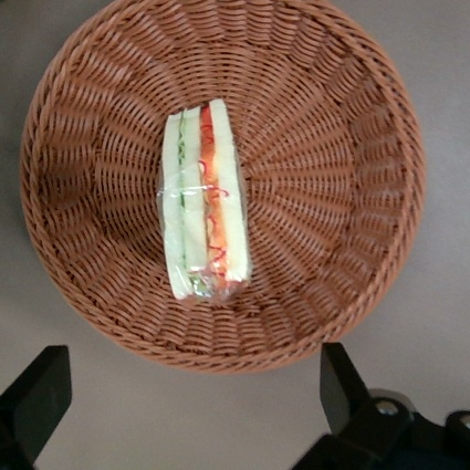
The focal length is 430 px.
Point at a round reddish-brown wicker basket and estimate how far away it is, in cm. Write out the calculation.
Position in the image: (325, 122)
Edge pixels: (21, 172), (424, 172)
Span in pixels = 424 − 21 = 403 px
Physical span ≈ 29.0 cm
Depth = focal length × physical span ÷ span in pixels = 430 × 29.0 ÷ 403 = 30.9 cm
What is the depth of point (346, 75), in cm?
31.4
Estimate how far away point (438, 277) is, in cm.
38.3
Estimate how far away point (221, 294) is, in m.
0.249
